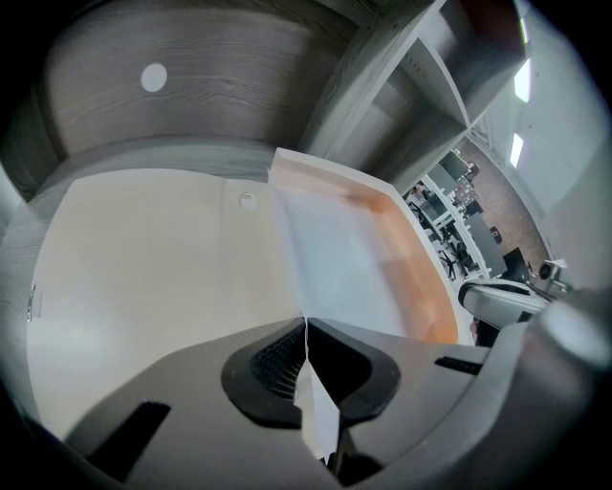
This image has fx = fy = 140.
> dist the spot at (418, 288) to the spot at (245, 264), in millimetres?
Looks like 262 millimetres.
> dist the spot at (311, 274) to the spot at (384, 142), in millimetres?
Looks like 411 millimetres.
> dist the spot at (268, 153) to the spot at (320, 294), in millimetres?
Looks like 255 millimetres.
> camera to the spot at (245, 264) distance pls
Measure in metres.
Maybe 0.133 metres.
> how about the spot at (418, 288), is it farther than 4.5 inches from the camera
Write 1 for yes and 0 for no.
1
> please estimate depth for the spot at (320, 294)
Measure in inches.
About 6.0 inches.
